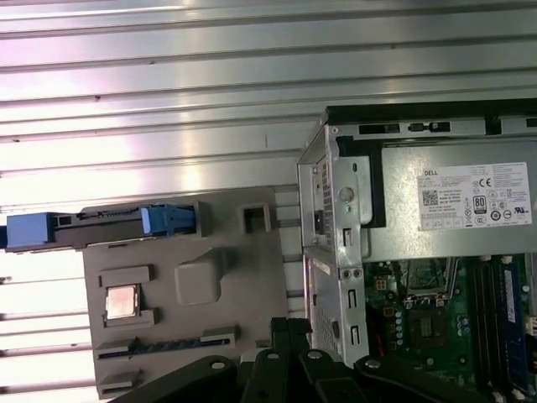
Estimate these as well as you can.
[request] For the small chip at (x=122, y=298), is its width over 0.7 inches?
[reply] yes
